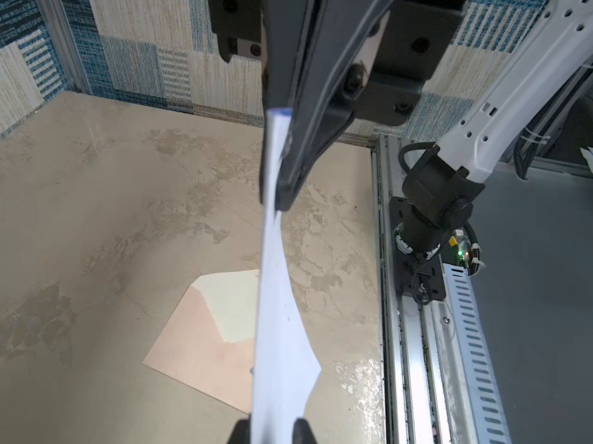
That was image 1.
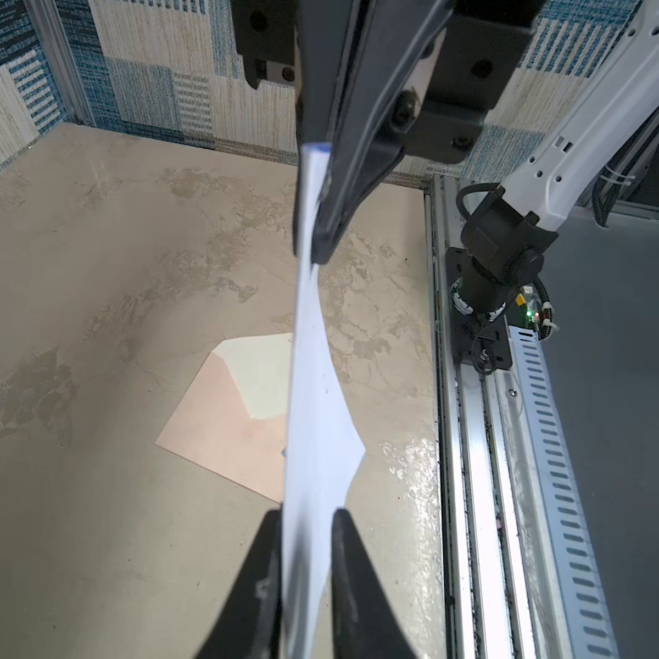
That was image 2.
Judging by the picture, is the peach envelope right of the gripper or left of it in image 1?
Left.
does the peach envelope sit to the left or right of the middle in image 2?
Left.
